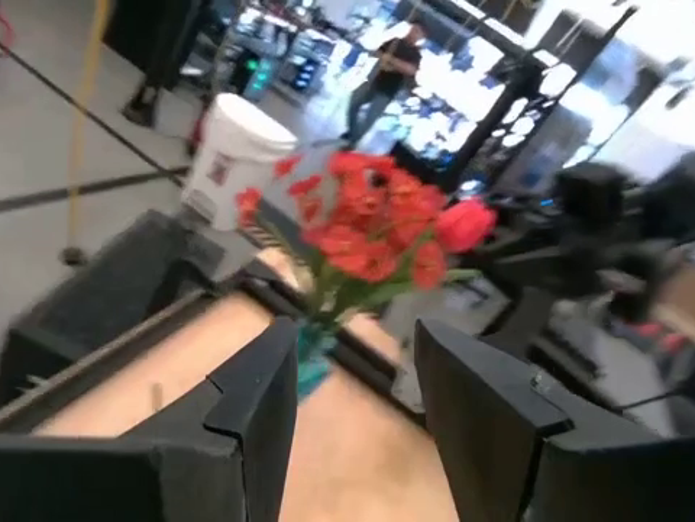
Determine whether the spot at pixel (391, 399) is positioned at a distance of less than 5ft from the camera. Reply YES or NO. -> YES
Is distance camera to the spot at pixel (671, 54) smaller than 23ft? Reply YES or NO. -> YES
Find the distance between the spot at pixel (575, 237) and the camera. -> 1.4ft
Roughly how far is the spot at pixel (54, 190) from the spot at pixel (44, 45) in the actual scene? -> 6.5ft
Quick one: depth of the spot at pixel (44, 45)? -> 10.8ft
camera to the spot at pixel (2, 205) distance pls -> 6.0ft
